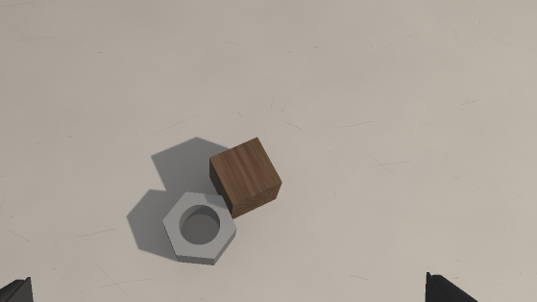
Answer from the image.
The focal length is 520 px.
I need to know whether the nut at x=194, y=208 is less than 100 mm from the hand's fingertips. no
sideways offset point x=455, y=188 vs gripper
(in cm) 14 to the right
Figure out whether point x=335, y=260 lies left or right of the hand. right
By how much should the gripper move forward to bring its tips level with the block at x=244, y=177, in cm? 18
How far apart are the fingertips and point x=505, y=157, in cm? 30
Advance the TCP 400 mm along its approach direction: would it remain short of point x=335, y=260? no
